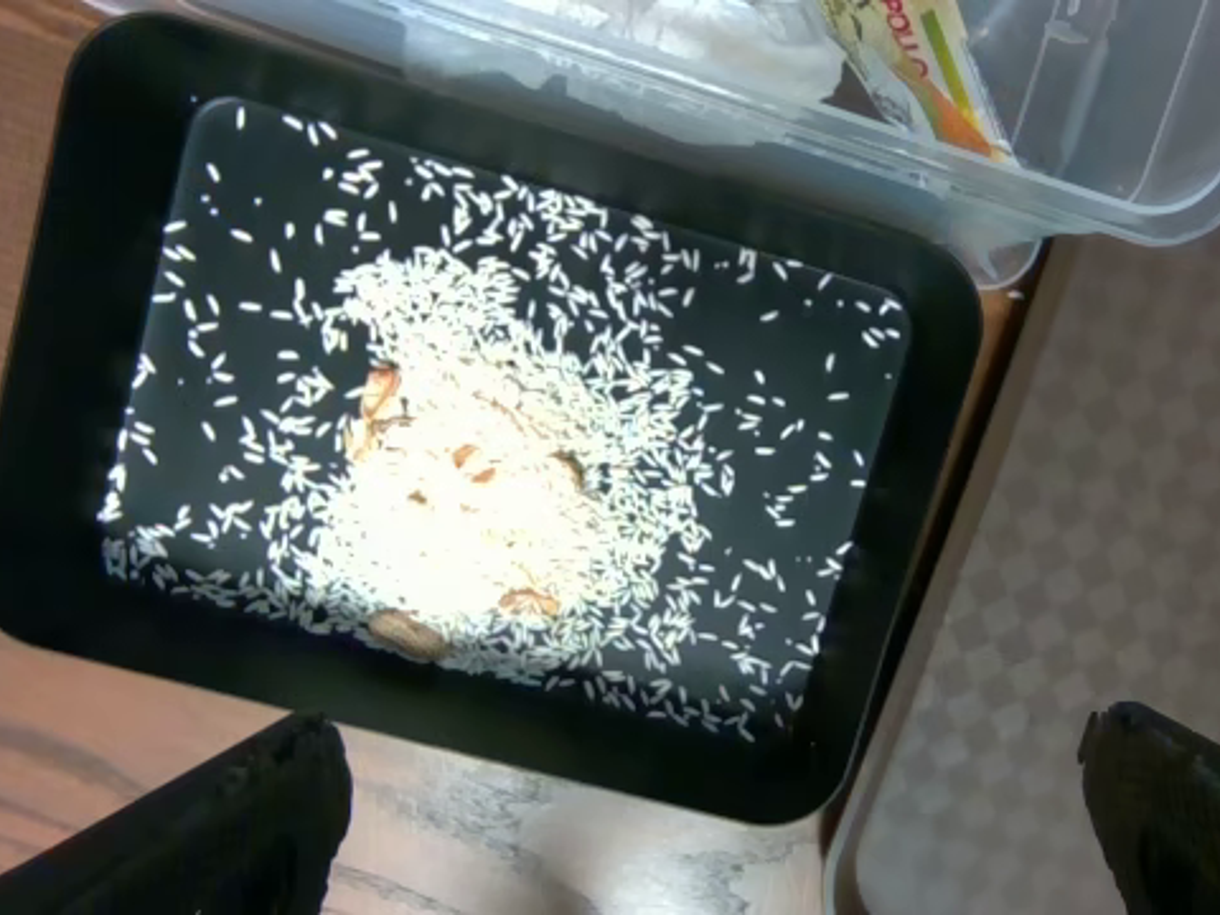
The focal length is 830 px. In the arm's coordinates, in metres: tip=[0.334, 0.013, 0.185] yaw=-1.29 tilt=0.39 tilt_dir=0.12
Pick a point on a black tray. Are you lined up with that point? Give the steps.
Black tray: at (158, 64)
Going straight down, the gripper lands at: (669, 515)
Offset right in the picture ≈ -0.153 m
Offset up in the picture ≈ 0.138 m
Picture right, in the arm's axes = (cos(yaw), sin(yaw)) = (cos(-1.29), sin(-1.29)) = (0.277, -0.961)
Picture up, in the arm's axes = (-sin(yaw), cos(yaw)) = (0.961, 0.277)
Move = offset right * picture right + offset up * picture up = -0.153 * (0.277, -0.961) + 0.138 * (0.961, 0.277) = (0.090, 0.185) m
Goal = tip + move = (0.334, 0.013) + (0.090, 0.185) = (0.424, 0.198) m
Length of the move = sqrt(0.090^2 + 0.185^2) = 0.206 m
Lined up (within 0.02 m)? 0.206 >= 0.02, so no
